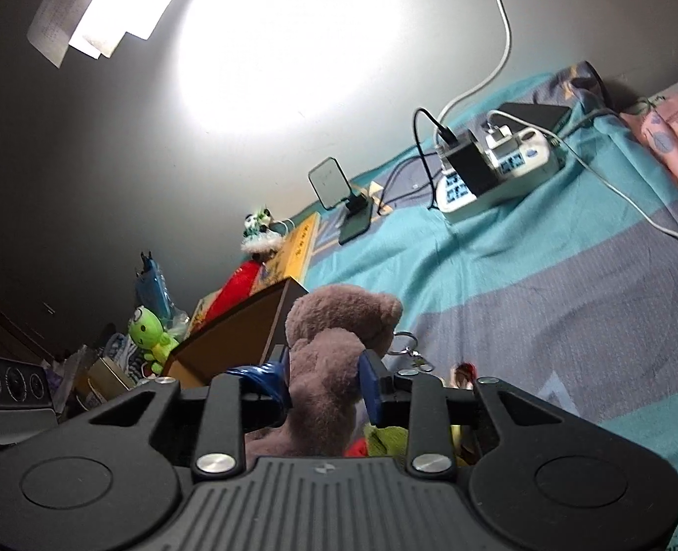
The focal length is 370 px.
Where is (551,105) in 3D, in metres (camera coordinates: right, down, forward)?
(0.323, -0.254, 0.448)

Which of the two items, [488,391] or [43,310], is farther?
[43,310]

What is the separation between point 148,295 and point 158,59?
67.8 cm

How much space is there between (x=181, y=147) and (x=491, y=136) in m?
0.674

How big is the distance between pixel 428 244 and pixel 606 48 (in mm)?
539

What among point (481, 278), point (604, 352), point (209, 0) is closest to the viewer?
point (604, 352)

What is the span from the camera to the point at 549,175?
371mm

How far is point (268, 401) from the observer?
0.097 meters

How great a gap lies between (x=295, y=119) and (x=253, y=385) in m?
0.692

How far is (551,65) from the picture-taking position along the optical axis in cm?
50.8

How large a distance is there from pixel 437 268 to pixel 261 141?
1.647ft

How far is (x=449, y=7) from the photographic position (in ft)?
1.604

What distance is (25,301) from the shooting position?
1530mm

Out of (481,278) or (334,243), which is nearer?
(481,278)

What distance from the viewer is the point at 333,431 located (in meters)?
0.148

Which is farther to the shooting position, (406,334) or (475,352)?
(406,334)

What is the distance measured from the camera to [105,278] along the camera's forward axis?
46.35 inches

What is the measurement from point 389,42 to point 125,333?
3.964 ft

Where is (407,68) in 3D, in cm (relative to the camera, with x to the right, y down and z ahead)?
(12.6, -37.3, 58.7)

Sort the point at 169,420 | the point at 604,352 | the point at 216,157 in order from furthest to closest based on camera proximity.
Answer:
the point at 216,157, the point at 604,352, the point at 169,420

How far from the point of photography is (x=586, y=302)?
10.28 inches

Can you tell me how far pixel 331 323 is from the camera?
0.181m

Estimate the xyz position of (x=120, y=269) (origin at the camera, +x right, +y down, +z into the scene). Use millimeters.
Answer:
(-760, -17, 1126)
